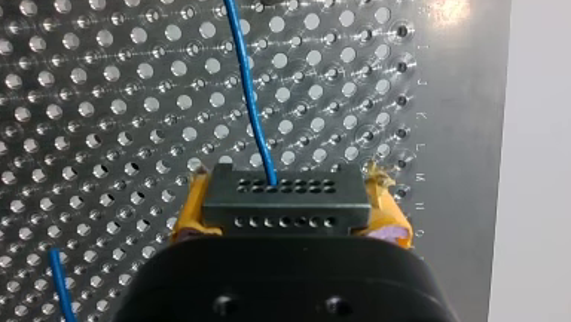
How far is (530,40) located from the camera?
26.4cm

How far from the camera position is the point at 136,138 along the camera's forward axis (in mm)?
279

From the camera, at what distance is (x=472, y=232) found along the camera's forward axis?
0.296 meters

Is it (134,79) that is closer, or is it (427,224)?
(134,79)

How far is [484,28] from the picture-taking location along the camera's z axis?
25.6 centimetres

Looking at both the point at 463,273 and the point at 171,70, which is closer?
the point at 171,70

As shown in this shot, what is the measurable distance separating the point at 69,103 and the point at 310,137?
149 mm

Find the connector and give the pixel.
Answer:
(283,204)

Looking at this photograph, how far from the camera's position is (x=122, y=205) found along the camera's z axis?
0.962 ft

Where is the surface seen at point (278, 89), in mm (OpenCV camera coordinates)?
(-4, -43, 268)

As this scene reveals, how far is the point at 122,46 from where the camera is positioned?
261mm

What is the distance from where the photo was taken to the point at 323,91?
0.268 metres

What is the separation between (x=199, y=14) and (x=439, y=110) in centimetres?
15.3

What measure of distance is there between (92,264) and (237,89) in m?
0.160

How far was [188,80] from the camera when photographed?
0.267m

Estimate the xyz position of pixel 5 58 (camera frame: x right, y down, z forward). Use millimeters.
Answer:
(-166, -61, 264)

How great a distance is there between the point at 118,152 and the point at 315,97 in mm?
129
